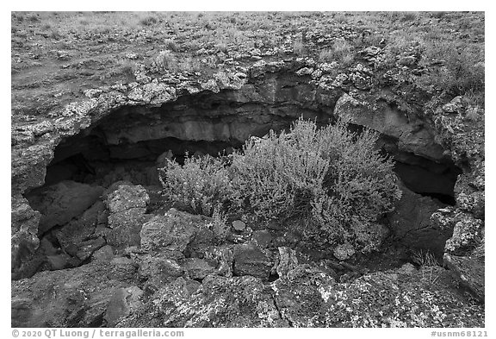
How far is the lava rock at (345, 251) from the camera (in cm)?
578.1
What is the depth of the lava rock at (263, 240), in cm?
578.5
